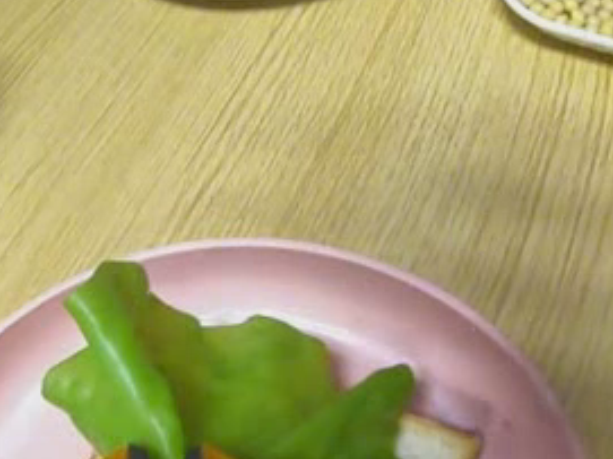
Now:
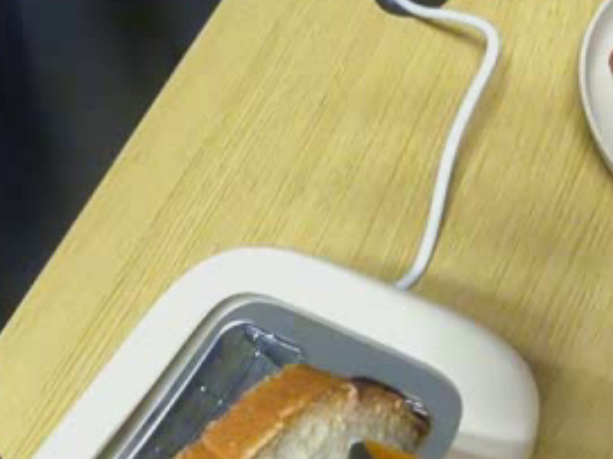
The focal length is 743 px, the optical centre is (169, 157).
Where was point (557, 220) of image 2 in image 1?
out of view
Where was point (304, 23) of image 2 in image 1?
out of view
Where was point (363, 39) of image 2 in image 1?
out of view
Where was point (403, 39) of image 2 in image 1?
out of view
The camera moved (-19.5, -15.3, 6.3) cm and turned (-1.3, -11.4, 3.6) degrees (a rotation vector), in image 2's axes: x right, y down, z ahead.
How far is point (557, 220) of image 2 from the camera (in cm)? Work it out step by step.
Same point in image 1: out of view, so can't triangulate
Estimated depth ≈ 34.6 cm
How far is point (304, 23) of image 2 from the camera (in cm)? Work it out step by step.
Same point in image 1: out of view, so can't triangulate
Estimated depth ≈ 51.7 cm
